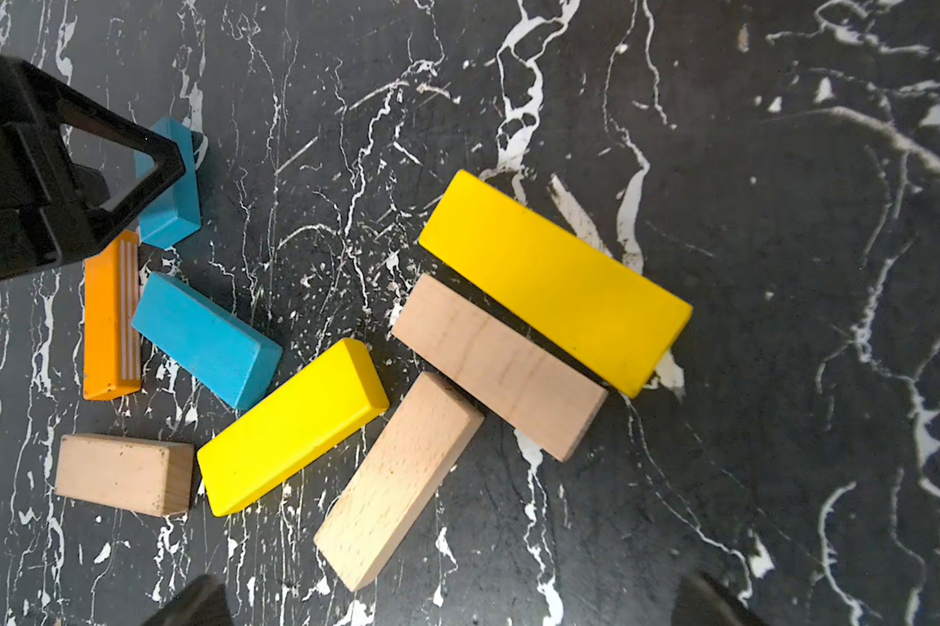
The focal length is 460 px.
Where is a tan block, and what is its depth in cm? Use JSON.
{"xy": [498, 366], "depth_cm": 15.4}
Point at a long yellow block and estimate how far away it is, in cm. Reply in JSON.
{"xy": [556, 284], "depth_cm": 14.8}
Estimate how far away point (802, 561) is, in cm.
12.5
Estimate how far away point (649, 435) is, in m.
0.14
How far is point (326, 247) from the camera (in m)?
0.21
